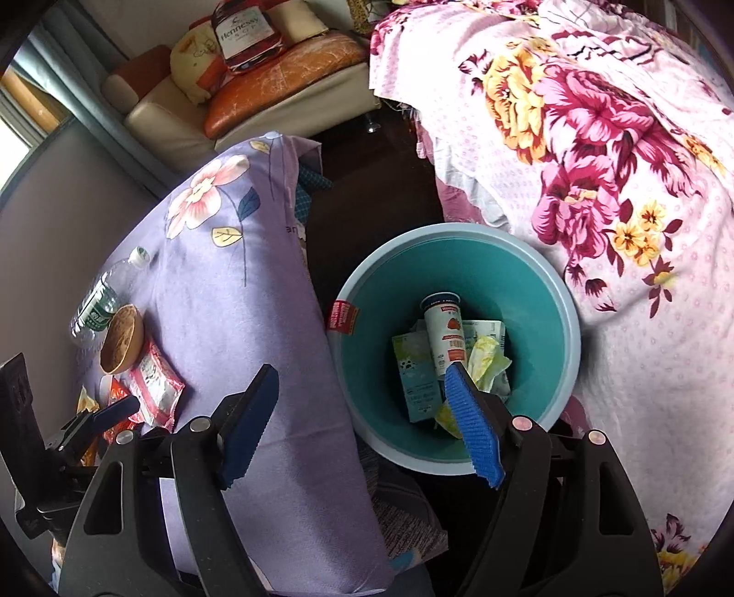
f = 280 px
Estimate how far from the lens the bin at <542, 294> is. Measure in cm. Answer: 23.6
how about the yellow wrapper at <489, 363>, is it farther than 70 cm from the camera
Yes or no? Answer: no
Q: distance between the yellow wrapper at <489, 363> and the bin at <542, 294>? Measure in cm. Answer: 11.3
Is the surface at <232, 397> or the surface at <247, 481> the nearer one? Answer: surface at <232, 397>
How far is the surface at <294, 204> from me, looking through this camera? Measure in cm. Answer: 37.5
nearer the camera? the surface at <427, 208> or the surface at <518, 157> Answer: surface at <518, 157>
